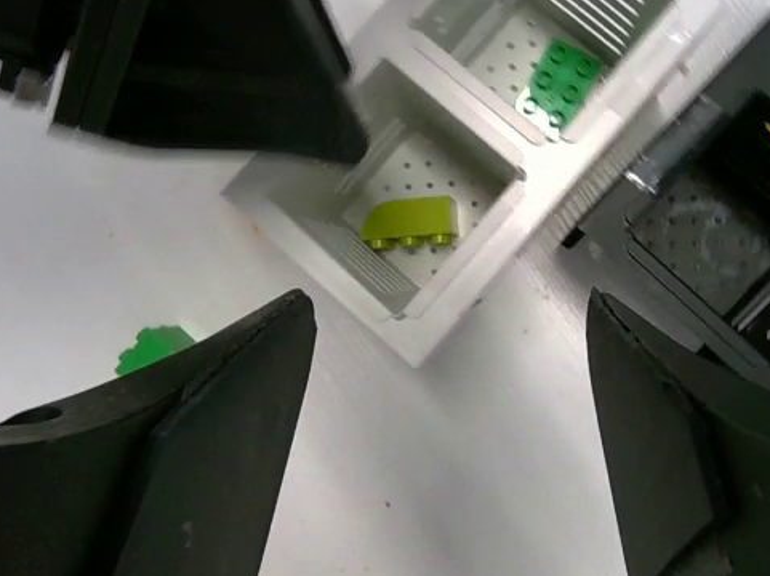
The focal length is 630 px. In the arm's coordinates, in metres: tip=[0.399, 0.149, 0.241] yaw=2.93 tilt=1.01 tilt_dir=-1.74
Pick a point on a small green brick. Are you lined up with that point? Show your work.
Small green brick: pixel (565, 74)
Where the gripper would land if lowered vertically: (474, 308)
Error right in the picture ≈ 0.043 m
Error up in the picture ≈ 0.128 m
Picture right, in the arm's axes = (cos(yaw), sin(yaw)) = (cos(2.93), sin(2.93)) = (-0.978, 0.210)
Picture up, in the arm's axes = (-sin(yaw), cos(yaw)) = (-0.210, -0.978)
Move = error right × picture right + error up × picture up = 0.043 × (-0.978, 0.210) + 0.128 × (-0.210, -0.978) = (-0.069, -0.116) m
New position = tip + move = (0.399, 0.149) + (-0.069, -0.116) = (0.330, 0.033) m
Length of the move = √((-0.069)² + (-0.116)²) = 0.135 m
Lined up (within 0.02 m)? 0.135 ≥ 0.02, so no
